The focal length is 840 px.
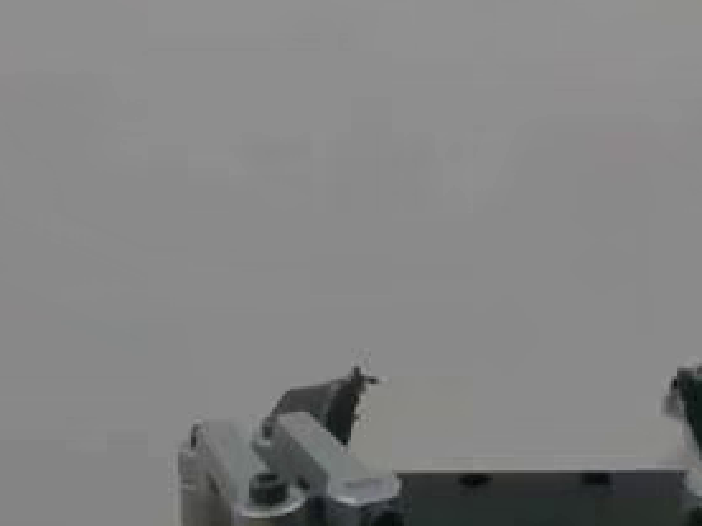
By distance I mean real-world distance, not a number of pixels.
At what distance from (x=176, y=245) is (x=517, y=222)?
0.914 feet

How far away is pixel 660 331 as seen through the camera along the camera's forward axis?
66.2cm

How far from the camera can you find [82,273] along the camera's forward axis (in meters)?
0.72

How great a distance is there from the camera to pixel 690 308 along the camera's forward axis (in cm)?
65.9

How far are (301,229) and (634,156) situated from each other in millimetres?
283

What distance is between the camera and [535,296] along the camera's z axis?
675 mm

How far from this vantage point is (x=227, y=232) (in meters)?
0.70

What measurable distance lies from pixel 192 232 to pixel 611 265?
1.129 ft

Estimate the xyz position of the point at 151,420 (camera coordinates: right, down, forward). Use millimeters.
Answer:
(-155, 124, 708)

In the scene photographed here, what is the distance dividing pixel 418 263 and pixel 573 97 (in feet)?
0.62

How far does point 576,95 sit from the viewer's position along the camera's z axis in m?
0.68

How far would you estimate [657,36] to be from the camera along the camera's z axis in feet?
2.20

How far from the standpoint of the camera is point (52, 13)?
0.72 metres

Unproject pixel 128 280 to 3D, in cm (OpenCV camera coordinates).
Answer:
(-17.6, 1.3, 71.3)

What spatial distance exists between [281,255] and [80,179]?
17.5 cm

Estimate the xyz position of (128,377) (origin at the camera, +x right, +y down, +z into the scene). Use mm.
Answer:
(-174, 90, 711)

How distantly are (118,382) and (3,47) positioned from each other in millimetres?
291

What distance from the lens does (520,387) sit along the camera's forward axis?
26.56 inches
